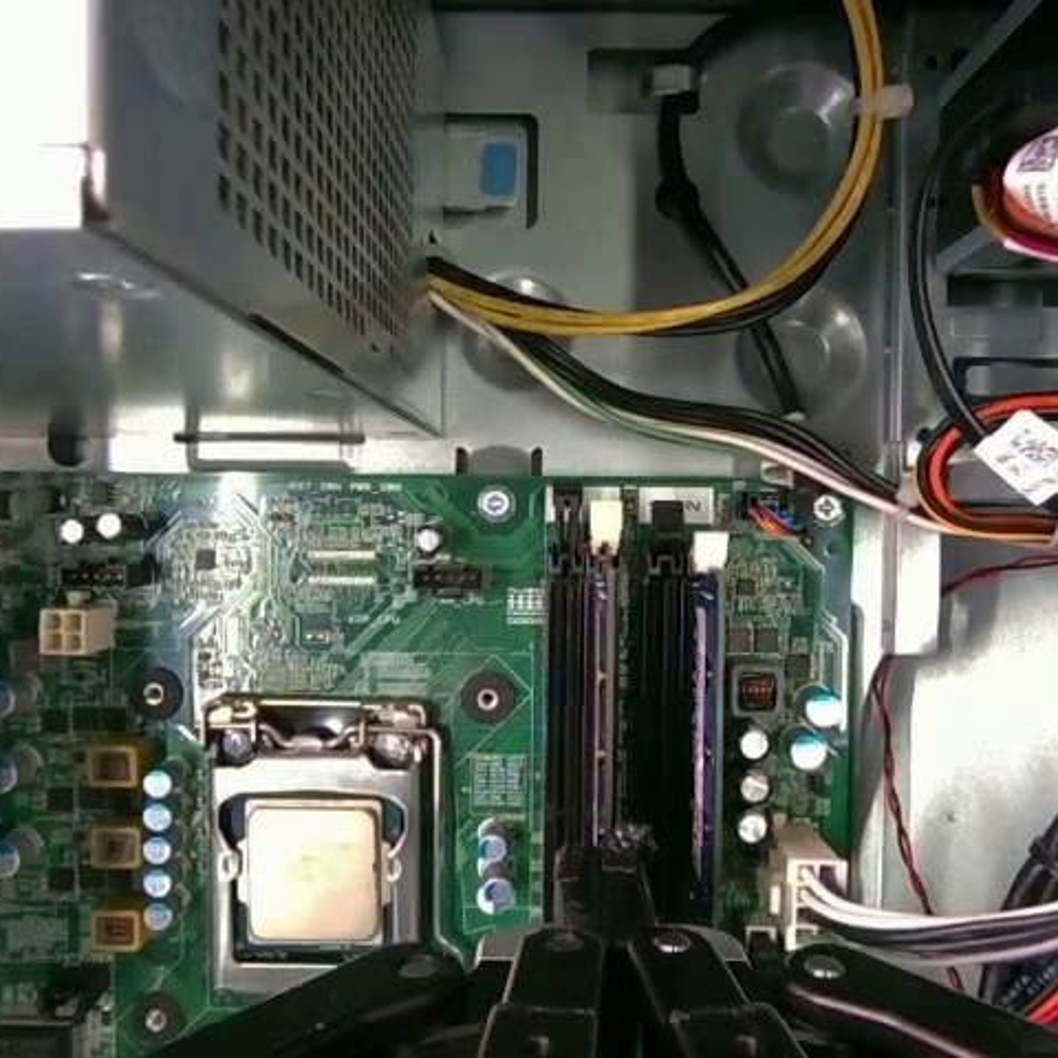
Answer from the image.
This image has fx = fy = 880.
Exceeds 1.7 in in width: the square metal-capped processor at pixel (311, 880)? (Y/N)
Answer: N
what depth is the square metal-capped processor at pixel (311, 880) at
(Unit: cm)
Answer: 19.0
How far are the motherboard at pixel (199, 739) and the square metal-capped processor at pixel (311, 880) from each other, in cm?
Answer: 4.0
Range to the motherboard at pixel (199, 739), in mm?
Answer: 194
